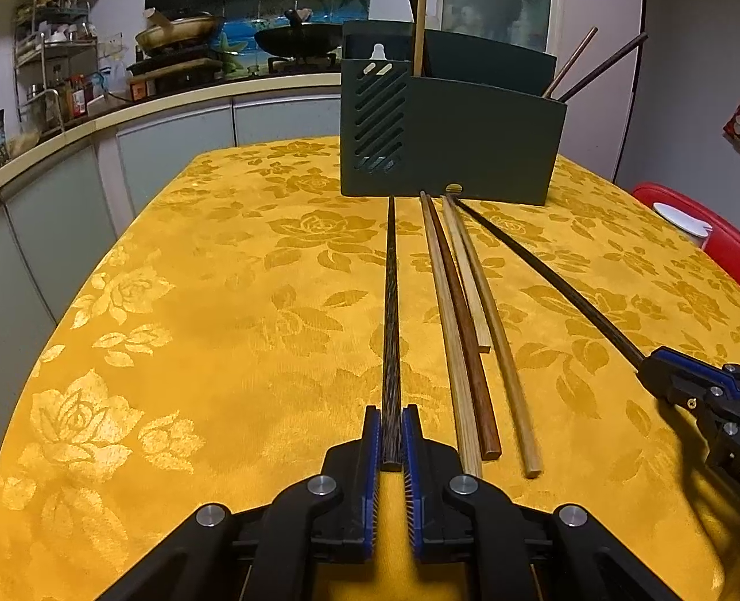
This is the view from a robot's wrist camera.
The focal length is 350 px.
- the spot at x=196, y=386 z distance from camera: 140 millimetres
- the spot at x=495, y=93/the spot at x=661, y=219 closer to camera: the spot at x=495, y=93
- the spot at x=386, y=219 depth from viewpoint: 274 millimetres
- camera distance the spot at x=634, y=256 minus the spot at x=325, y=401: 121 millimetres
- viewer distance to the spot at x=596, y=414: 128 millimetres
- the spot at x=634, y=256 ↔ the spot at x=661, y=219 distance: 204 millimetres
